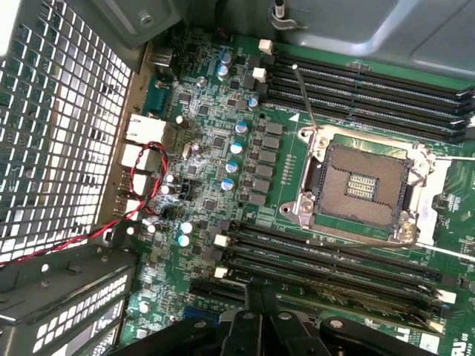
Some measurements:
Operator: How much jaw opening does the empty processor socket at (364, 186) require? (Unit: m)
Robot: roughly 0.06 metres
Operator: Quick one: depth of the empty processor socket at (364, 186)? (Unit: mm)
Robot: Depth: 205 millimetres.
